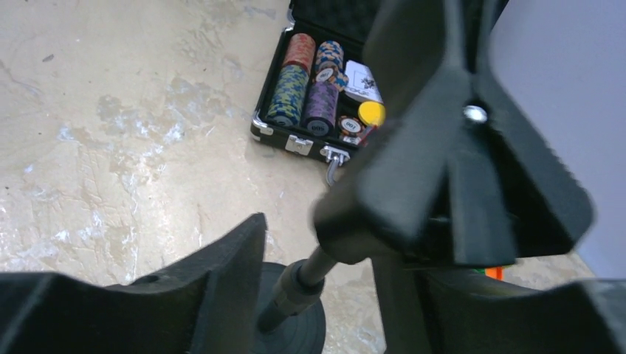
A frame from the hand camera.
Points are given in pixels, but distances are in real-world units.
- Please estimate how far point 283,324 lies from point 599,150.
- They're about 48.4 centimeters apart.
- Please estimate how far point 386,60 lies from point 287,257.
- They're about 26.4 centimeters apart.
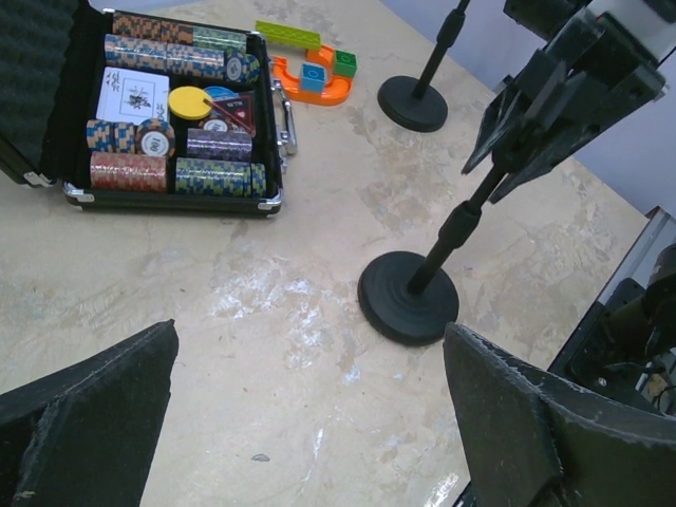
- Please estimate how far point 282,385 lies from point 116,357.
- They're about 31.4 centimeters apart.
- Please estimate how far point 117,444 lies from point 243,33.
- They're about 61.0 centimeters apart.
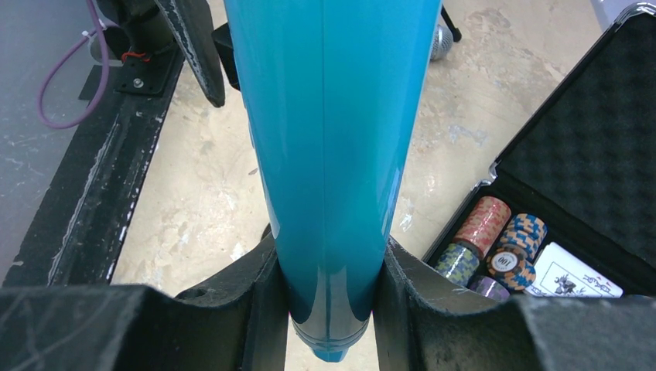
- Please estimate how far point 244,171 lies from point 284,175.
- They're about 39.2 centimeters apart.
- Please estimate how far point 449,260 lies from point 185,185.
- They're about 33.9 centimeters apart.
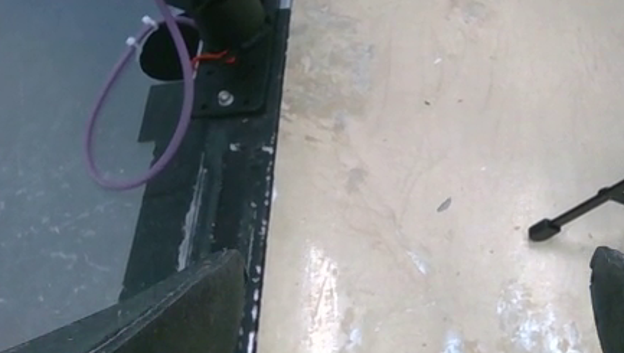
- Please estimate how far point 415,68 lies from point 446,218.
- They're about 15.4 centimeters apart.
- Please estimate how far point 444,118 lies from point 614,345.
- They're about 40.1 centimeters apart.
